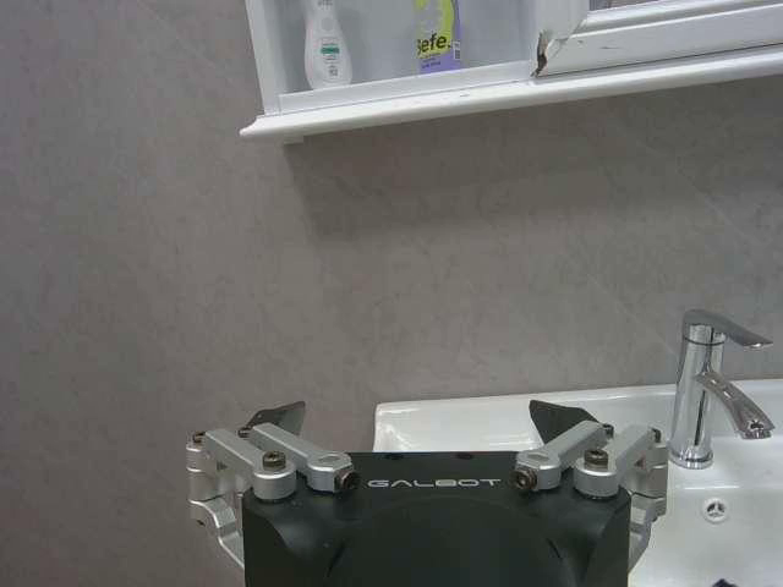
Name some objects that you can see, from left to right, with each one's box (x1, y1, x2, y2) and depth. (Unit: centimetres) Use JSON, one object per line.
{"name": "white wall cabinet", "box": [241, 0, 783, 141], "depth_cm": 54.1}
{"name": "white bottle", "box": [301, 0, 352, 89], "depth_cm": 50.0}
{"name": "white sink", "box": [374, 380, 783, 587], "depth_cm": 54.0}
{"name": "purple and yellow package", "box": [415, 0, 461, 73], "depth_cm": 46.9}
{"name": "chrome faucet", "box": [669, 309, 774, 468], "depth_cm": 51.7}

